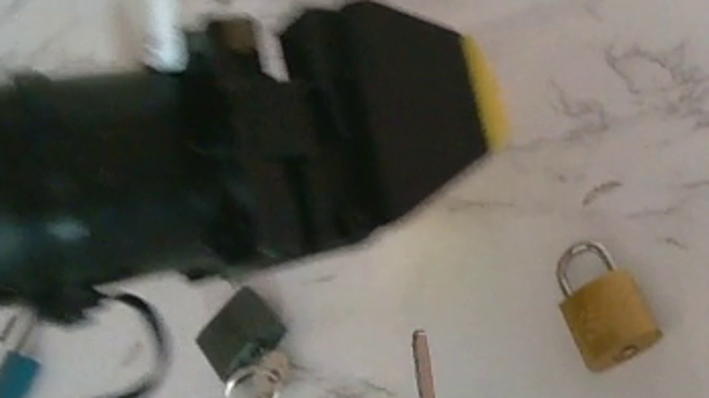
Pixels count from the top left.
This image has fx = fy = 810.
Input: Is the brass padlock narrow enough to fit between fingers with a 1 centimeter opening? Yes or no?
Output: no
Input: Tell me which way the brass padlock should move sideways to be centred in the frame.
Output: left
